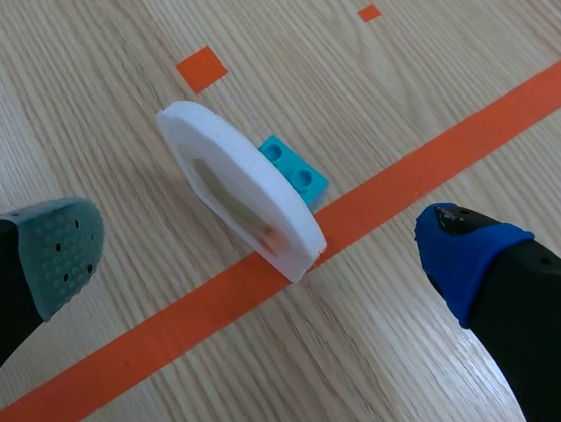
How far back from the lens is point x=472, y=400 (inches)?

5.7in, roughly.

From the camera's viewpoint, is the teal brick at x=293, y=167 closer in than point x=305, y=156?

yes

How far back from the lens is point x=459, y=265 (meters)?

That's 0.092m.

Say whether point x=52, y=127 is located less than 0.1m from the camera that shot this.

no

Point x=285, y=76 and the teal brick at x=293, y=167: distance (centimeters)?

~6.1cm

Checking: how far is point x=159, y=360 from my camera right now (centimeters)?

The camera is 15.4cm from point x=159, y=360.

